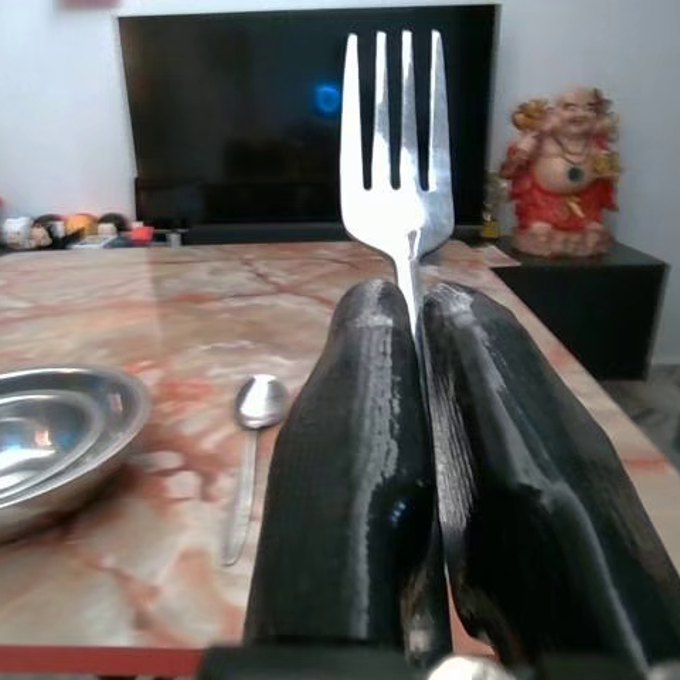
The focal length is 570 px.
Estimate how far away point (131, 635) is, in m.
0.235
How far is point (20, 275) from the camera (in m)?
0.881
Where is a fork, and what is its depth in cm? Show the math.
Pixel: (404, 223)
Edge pixels: (340, 194), (451, 194)
Apparent span = 451 − 340 = 111 px
Actual span ≈ 2.4 cm
Depth = focal length × actual span / apparent span = 570 × 2.4 / 111 = 12.3 cm
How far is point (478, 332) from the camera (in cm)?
7.5
